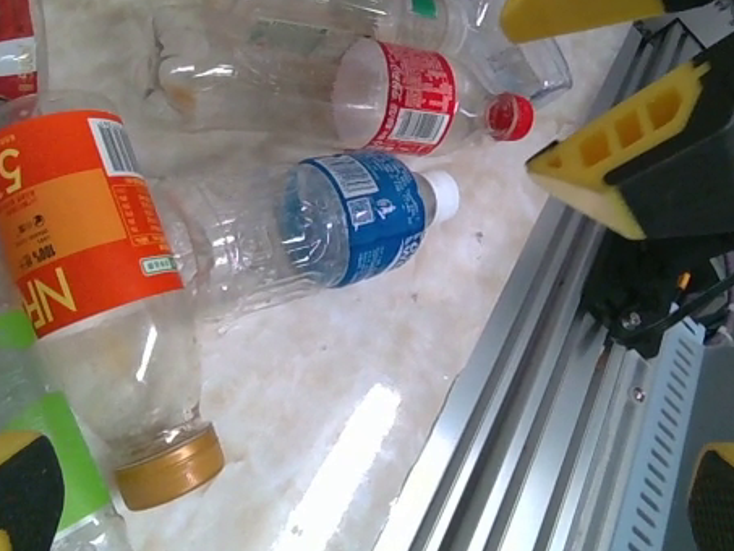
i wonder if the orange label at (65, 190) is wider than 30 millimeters Yes.
